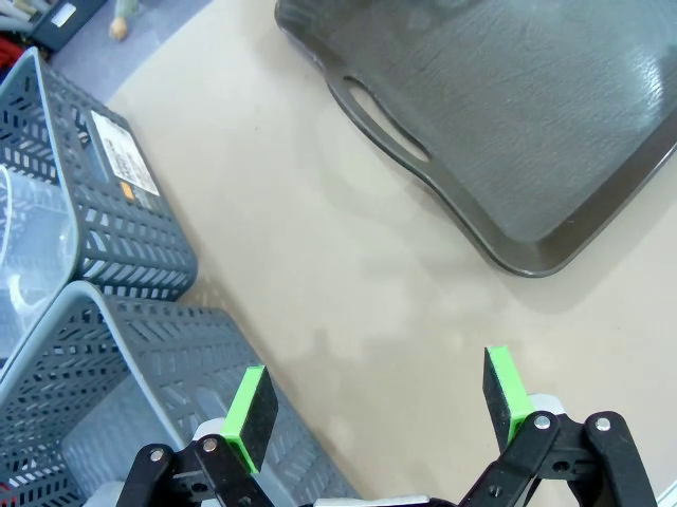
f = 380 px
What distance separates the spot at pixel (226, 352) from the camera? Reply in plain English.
Close to 22.7 centimeters.
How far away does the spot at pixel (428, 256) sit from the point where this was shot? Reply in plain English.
24.4 centimeters, roughly.
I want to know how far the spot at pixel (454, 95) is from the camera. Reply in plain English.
Around 24.4 centimeters.
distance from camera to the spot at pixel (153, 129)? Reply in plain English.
30.8 centimeters, roughly.
